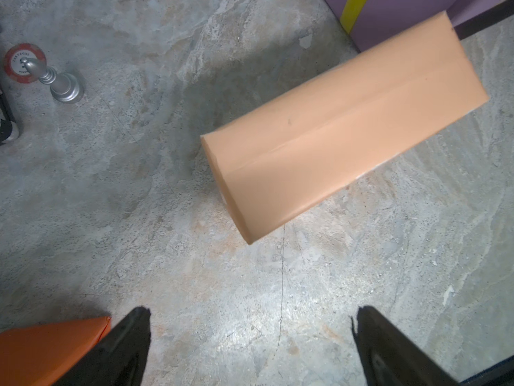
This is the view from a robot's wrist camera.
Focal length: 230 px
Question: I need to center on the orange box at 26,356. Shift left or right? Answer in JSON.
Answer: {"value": "left"}

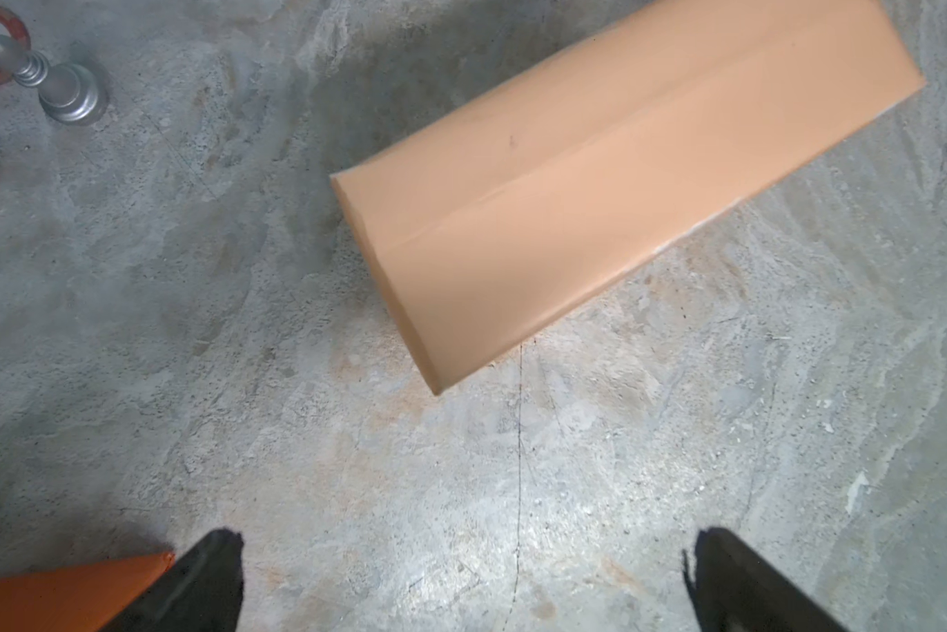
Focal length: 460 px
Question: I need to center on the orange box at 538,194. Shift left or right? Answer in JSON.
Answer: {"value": "right"}

